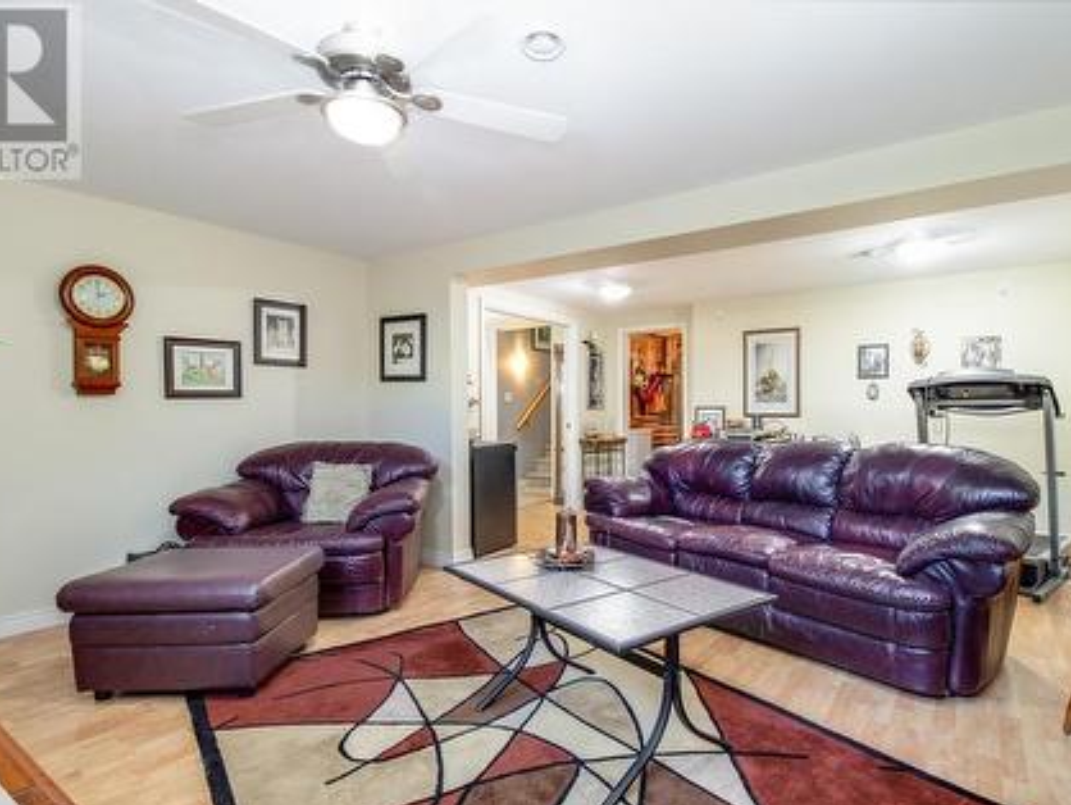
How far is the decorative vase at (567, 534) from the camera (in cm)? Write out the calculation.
Edges: (565, 508), (566, 559)
True size ≈ 21.8 cm
Apparent size = √((566 - 565)² + (559 - 508)²) = 51 px
Focal length ≈ 620 px
Depth = focal length · true size / apparent size = 620 · 21.8 / 51 = 265.0 cm
